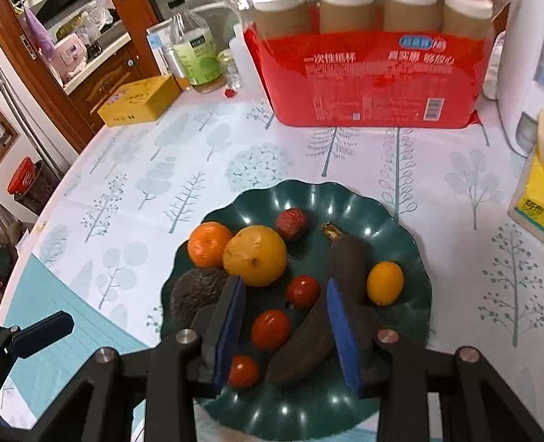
Input: Could you estimate how far point (410, 119) is from the camera (mm)? Leave out the unit.
Output: 308
Input: Could you estimate how far point (355, 62) is from the camera (mm)? Leave out the unit.
Output: 249
Input: Could you estimate how far point (121, 109) is from the camera (mm)? Leave out the unit.
Output: 483
Input: Could you estimate how far point (438, 73) is from the camera (mm)? Leave out the unit.
Output: 232
Input: Could you estimate how far point (330, 5) is from the camera (mm)? Leave out the unit.
Output: 205
Input: Could you estimate how far point (108, 360) is from the camera (mm)? Leave out the unit.
Output: 65
Input: how far away is point (201, 341) from the camera in this shot
In mm, please. Leave out the unit.
Output: 80
